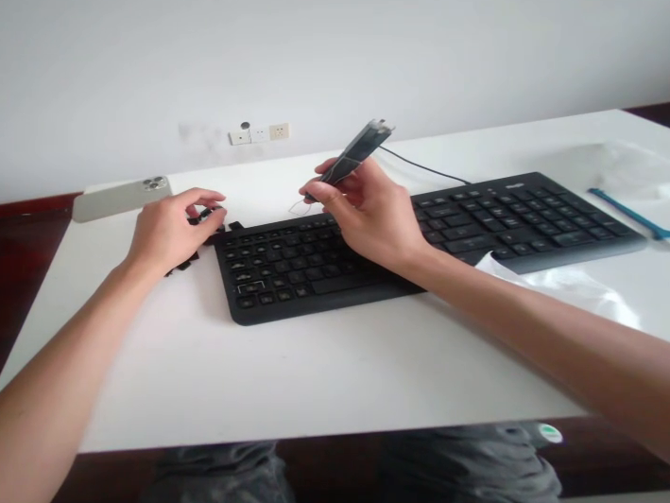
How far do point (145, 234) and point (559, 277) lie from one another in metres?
0.413

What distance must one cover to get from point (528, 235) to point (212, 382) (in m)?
0.370

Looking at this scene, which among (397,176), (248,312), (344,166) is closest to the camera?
(344,166)

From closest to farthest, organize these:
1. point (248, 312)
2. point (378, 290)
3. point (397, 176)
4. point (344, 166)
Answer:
point (344, 166), point (248, 312), point (378, 290), point (397, 176)

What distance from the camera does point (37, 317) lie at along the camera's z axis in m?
0.270

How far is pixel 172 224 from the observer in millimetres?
266

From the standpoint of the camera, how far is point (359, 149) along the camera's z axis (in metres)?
0.252

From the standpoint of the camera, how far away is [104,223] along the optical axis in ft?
1.178

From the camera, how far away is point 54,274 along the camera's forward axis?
0.303 meters

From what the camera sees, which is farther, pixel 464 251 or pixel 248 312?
pixel 464 251

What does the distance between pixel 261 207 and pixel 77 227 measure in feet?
0.940

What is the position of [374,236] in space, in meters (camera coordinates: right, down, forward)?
(0.030, -0.018, 0.276)

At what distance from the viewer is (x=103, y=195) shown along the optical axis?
14.54 inches

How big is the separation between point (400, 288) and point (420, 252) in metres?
0.075

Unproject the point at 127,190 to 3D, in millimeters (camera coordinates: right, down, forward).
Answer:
(-323, -124, 383)

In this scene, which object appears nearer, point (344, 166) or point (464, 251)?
point (344, 166)

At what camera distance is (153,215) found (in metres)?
0.264

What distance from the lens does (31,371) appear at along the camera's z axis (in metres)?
0.193

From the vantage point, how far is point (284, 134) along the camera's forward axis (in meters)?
1.201

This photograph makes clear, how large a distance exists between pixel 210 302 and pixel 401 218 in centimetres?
21.9

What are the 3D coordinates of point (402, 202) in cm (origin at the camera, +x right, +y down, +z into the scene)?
(5.5, -5.8, 28.1)

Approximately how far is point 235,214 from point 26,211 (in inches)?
70.26

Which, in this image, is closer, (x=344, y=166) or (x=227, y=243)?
(x=344, y=166)
